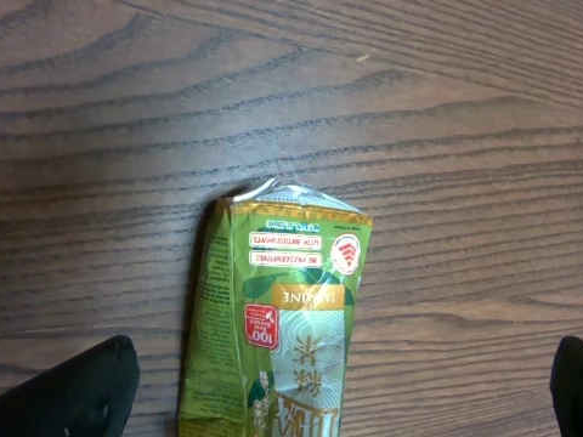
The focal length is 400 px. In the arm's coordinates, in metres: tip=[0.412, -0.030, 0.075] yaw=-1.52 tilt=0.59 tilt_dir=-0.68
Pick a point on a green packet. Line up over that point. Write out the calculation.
Green packet: at (286, 243)
Where the gripper would land: (287, 318)
Error right in the image ≈ -0.001 m
Error up in the image ≈ 0.025 m
Image right, in the arm's axes = (cos(yaw), sin(yaw)) = (cos(-1.52), sin(-1.52)) = (0.051, -0.999)
Image up, in the arm's axes = (-sin(yaw), cos(yaw)) = (0.999, 0.051)
Move = error right * image right + error up * image up = -0.001 * (0.051, -0.999) + 0.025 * (0.999, 0.051) = (0.025, 0.002) m
Goal = tip + move = (0.412, -0.030) + (0.025, 0.002) = (0.437, -0.028) m
Length of the move = sqrt(0.025^2 + 0.002^2) = 0.025 m
Lined up already (within 0.02 m)? 0.025 >= 0.02, so no
